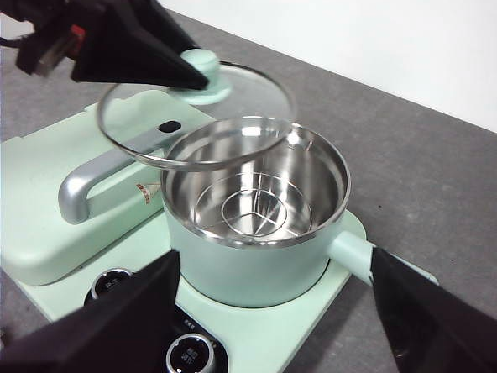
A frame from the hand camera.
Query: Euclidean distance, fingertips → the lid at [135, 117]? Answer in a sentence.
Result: From the fingertips, the distance to the lid at [135, 117] comes to 37.5 centimetres.
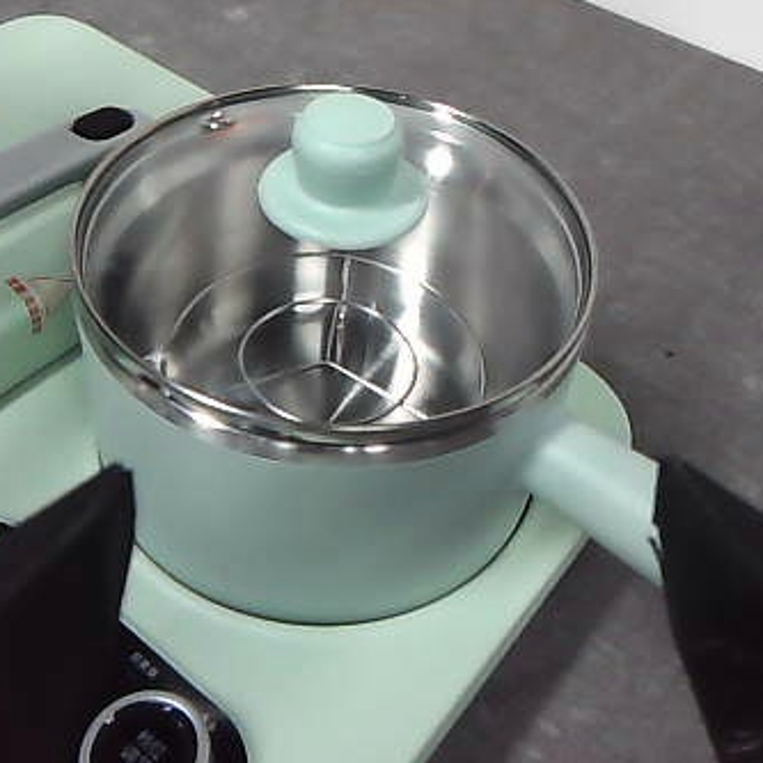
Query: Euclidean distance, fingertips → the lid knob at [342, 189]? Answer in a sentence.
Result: From the fingertips, the distance to the lid knob at [342, 189] comes to 16.6 centimetres.
